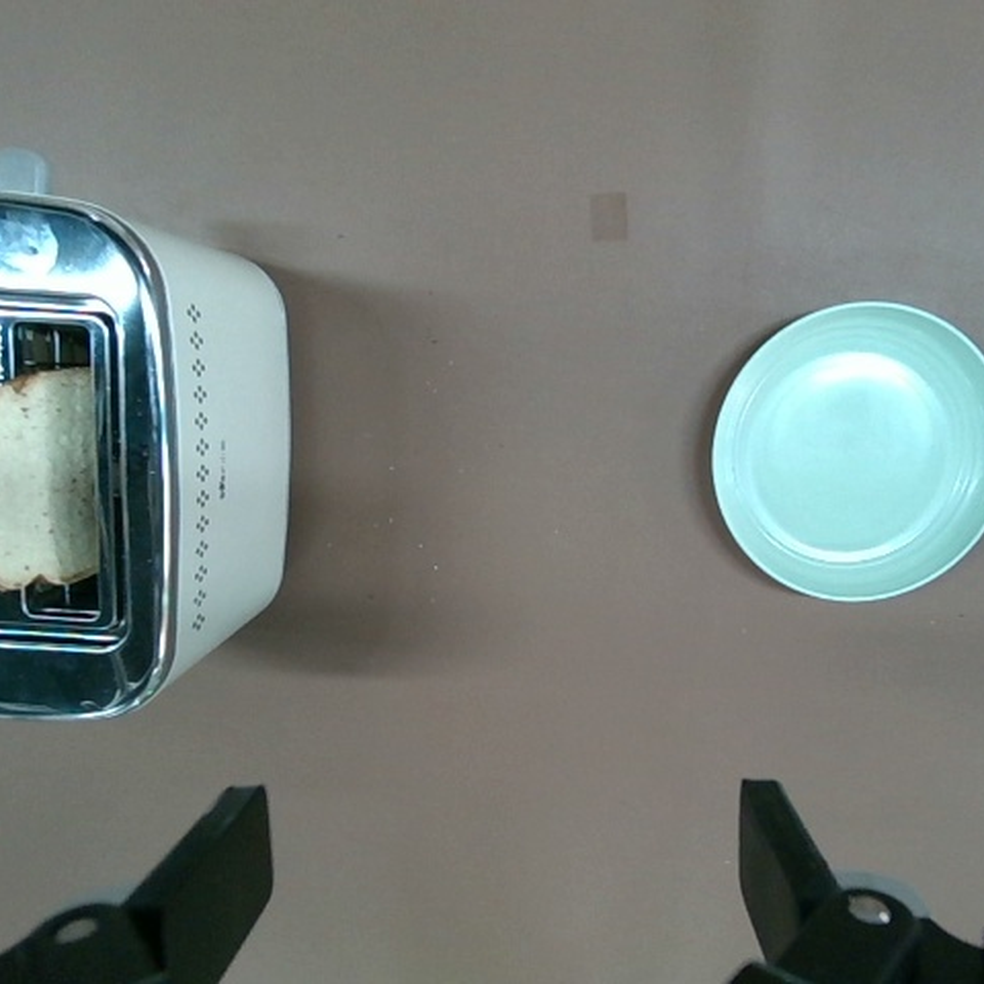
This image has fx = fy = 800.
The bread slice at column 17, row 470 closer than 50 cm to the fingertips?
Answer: yes
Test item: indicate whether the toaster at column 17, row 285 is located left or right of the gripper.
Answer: left
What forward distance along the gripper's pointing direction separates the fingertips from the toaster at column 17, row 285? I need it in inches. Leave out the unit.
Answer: 7.8
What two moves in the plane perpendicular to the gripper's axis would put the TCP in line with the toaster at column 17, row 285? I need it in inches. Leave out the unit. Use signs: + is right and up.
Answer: [-9.1, 5.6]
